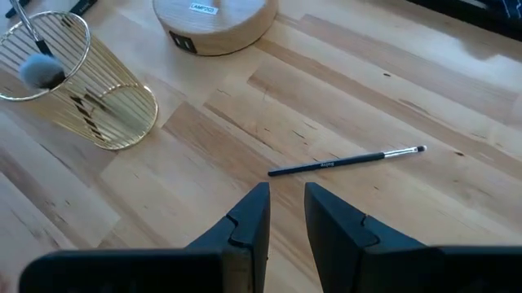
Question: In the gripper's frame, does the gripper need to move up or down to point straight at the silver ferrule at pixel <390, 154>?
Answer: Go down.

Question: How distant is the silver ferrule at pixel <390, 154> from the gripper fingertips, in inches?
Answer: The gap is 6.7 inches.

